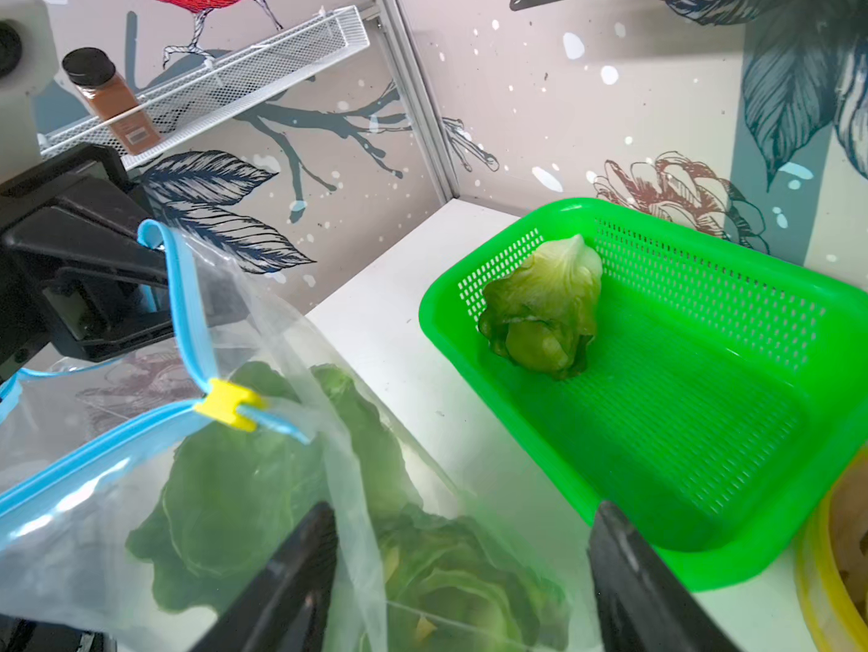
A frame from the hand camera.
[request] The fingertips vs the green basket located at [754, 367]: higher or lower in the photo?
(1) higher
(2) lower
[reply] 2
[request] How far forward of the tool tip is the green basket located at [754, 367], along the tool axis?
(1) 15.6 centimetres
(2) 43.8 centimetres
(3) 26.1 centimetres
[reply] 3
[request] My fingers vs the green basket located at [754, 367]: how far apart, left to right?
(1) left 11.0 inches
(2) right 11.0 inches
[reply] 2
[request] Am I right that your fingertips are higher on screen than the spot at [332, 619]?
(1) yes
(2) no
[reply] 1
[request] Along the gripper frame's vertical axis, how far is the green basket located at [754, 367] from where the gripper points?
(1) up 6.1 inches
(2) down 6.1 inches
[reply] 2
